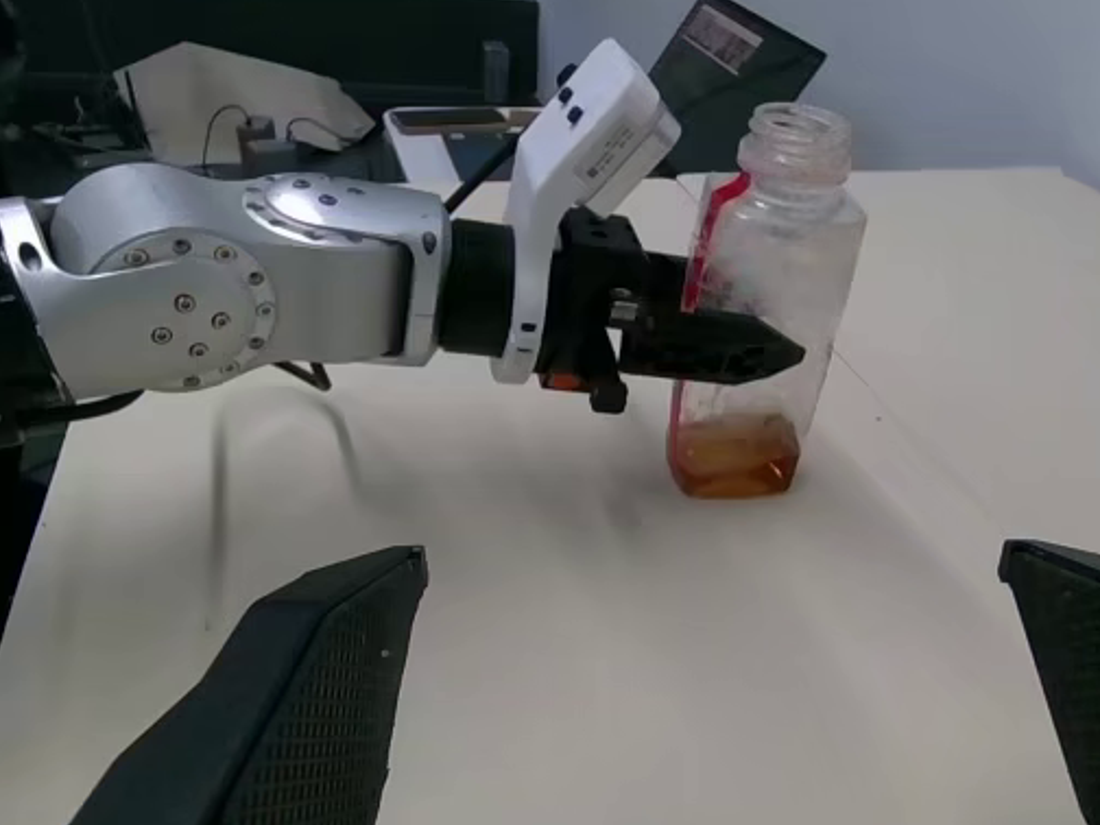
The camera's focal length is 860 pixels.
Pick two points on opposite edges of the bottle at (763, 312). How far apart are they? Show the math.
True size ≈ 16.1 cm
Edge pixels: (727, 496), (804, 106)
Apparent size = √((804 - 727)² + (496 - 106)²) = 398 px
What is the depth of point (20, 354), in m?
0.248
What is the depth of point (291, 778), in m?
0.066
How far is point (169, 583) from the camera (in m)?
0.307
